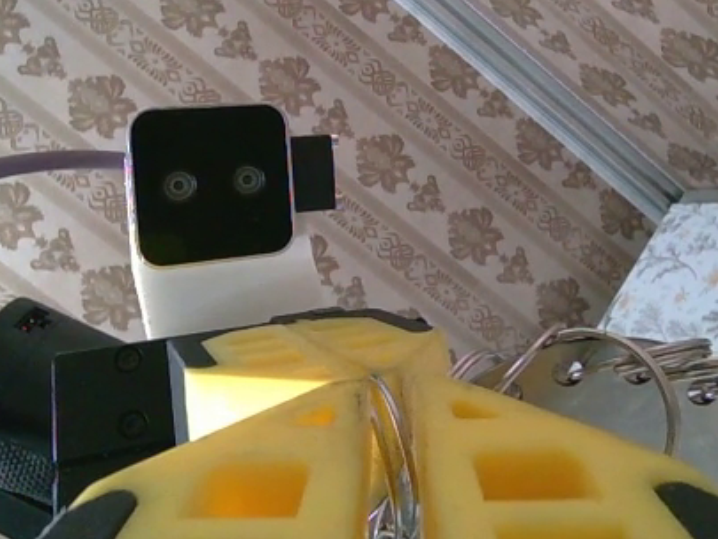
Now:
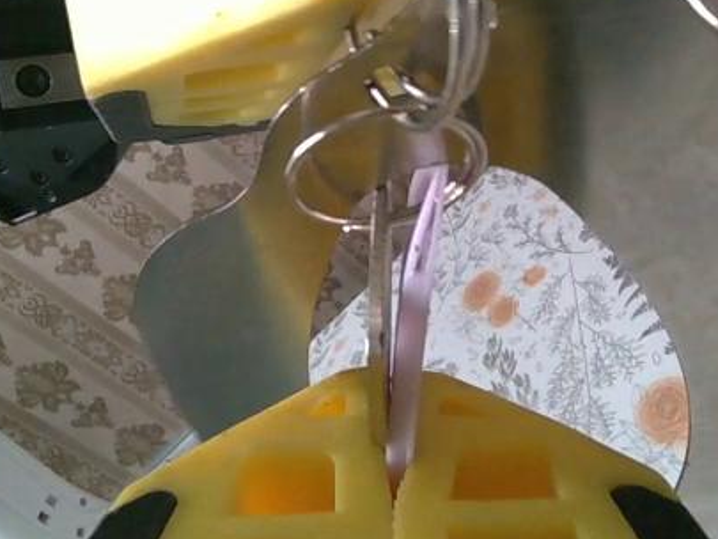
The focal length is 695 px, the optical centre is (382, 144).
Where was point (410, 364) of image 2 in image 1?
moved
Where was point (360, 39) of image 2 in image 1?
moved
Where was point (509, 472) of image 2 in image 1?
on the gripper
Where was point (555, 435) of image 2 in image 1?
on the gripper
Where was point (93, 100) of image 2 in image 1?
moved
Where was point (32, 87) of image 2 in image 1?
moved
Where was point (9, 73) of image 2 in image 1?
moved
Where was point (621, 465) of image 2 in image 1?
on the gripper
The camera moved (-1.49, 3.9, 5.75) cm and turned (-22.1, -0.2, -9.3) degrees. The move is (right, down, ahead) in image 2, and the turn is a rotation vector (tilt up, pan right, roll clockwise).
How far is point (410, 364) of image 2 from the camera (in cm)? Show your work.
Same point in image 1: it moved, so can't triangulate
Depth ≈ 8.4 cm
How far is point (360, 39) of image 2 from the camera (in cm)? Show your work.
Same point in image 1: it moved, so can't triangulate
Depth ≈ 6.4 cm
